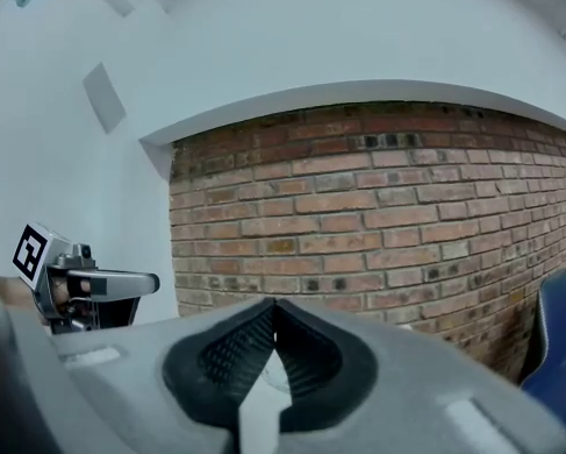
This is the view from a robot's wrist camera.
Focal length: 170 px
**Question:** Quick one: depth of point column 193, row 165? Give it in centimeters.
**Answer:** I'd say 59.0 centimeters.

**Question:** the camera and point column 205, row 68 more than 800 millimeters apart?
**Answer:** No.

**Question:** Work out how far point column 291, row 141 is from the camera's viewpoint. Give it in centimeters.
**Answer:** It's about 52.5 centimeters away.

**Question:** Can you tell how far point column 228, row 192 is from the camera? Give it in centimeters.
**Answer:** It's about 56.1 centimeters away.

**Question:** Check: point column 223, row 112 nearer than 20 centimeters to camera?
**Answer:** No.

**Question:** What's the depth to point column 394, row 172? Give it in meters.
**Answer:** Its depth is about 0.470 meters.

